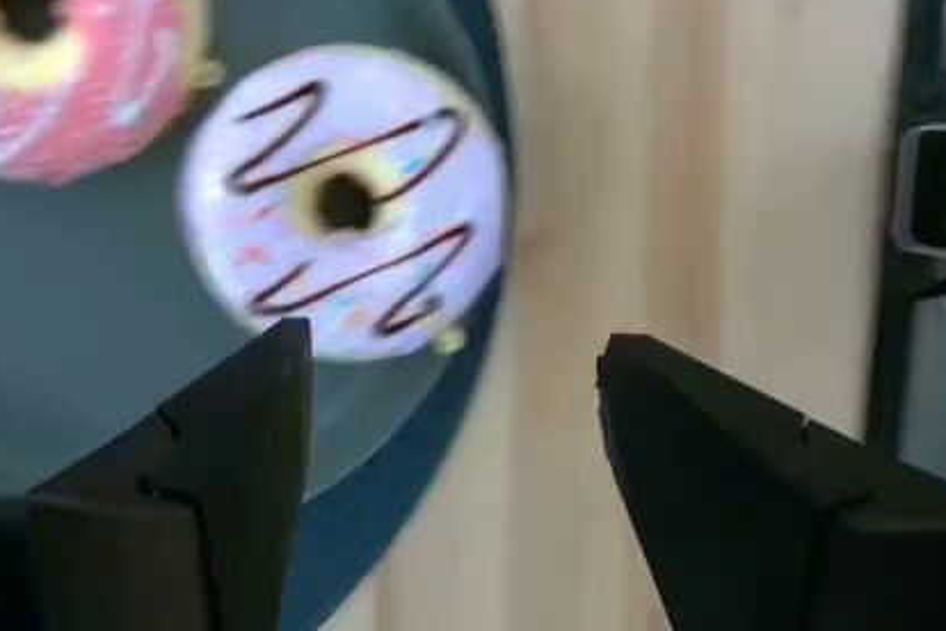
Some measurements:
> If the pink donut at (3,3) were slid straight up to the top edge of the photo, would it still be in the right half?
no
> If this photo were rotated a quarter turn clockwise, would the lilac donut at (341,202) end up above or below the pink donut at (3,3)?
below
